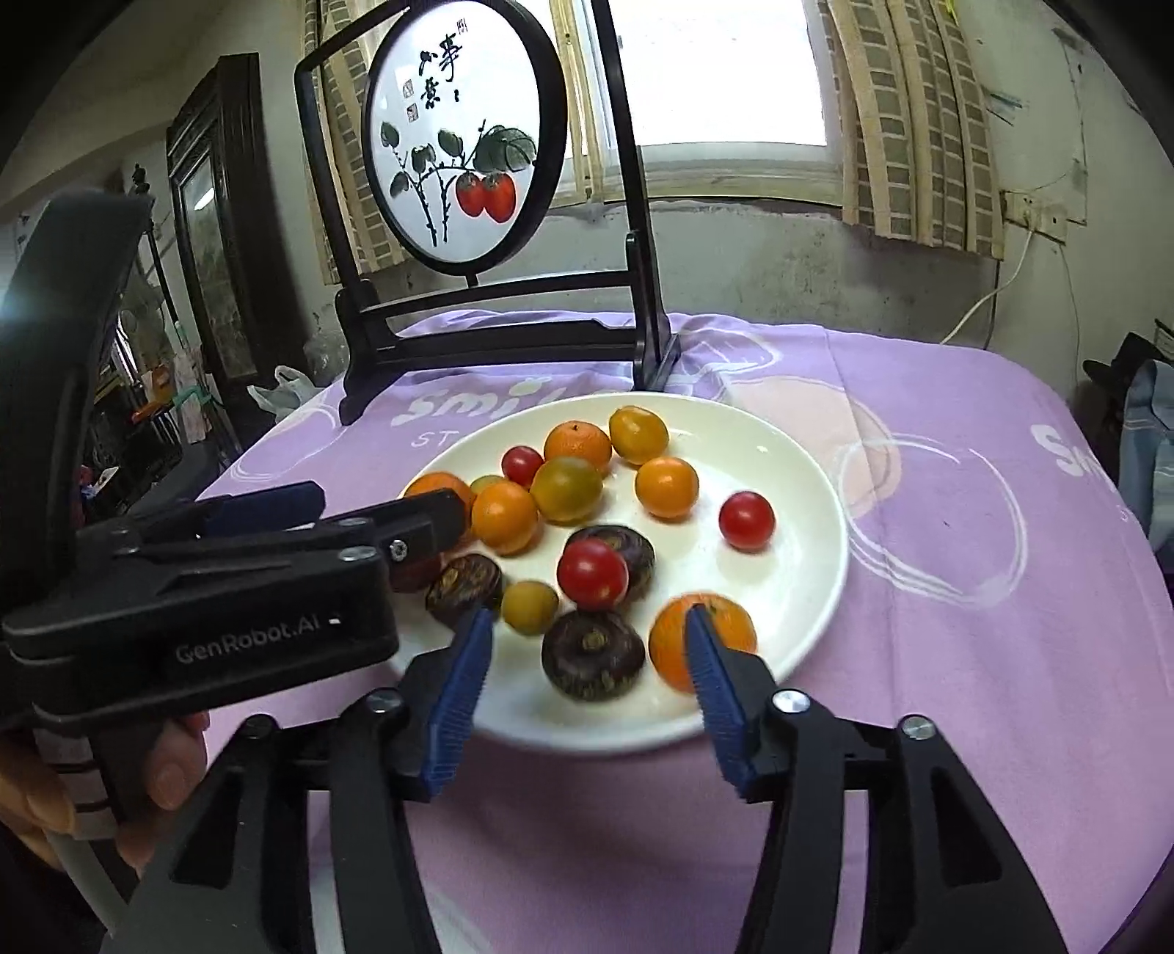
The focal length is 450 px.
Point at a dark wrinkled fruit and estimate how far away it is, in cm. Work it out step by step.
Position in the image: (593, 657)
Opposite edges: (541, 655), (645, 658)
Apparent size = √((645 − 541)² + (658 − 655)²) = 104 px
Physical size ≈ 4.3 cm
Distance = focal length × physical size ÷ apparent size = 450 × 4.3 ÷ 104 = 18.6 cm
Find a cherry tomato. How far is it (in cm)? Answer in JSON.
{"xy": [519, 465], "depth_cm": 28.7}
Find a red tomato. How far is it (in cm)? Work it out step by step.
Position in the image: (593, 574)
Opposite edges: (565, 547), (619, 601)
Apparent size = √((619 − 565)² + (601 − 547)²) = 76 px
Physical size ≈ 3.1 cm
Distance = focal length × physical size ÷ apparent size = 450 × 3.1 ÷ 76 = 18.4 cm
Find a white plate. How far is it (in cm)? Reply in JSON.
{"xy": [789, 588], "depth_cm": 20.1}
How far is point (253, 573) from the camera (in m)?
0.066
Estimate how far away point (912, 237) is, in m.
0.500
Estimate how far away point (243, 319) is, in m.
1.096
